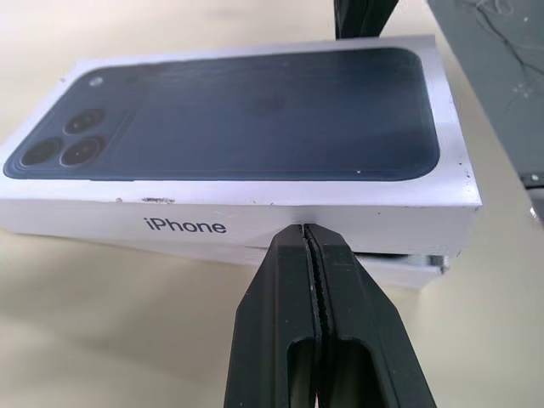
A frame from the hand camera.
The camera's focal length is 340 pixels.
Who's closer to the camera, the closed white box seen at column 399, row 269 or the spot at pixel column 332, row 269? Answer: the spot at pixel column 332, row 269
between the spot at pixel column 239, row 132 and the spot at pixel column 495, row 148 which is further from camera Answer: the spot at pixel column 495, row 148
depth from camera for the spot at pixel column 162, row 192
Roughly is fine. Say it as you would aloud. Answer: ten centimetres
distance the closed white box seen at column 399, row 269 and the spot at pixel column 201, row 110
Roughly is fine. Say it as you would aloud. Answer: nine centimetres
